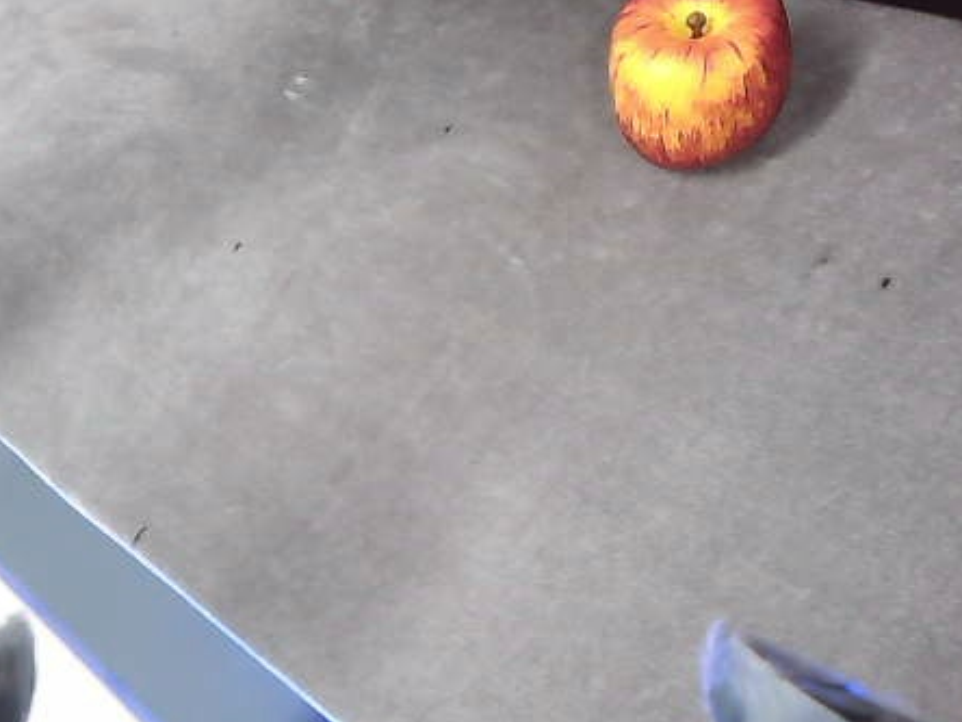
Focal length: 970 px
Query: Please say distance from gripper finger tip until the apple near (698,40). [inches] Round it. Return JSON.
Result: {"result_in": 12}
